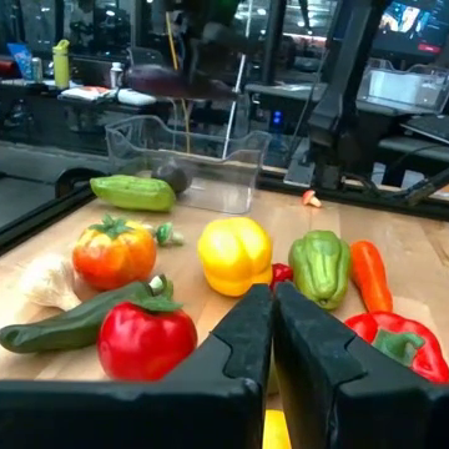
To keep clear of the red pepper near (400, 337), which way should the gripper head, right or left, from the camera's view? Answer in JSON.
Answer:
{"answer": "left"}
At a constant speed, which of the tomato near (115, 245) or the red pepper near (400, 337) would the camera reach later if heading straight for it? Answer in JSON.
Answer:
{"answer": "the tomato"}
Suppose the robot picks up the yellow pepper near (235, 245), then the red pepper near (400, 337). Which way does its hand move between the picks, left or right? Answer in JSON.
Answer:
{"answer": "right"}
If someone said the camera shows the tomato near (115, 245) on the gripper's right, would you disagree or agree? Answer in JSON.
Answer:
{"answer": "disagree"}
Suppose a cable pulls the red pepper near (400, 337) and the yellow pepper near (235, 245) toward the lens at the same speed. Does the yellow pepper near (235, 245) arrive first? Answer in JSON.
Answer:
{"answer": "no"}
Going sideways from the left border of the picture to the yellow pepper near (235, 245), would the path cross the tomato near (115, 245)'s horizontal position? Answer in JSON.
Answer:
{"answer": "yes"}
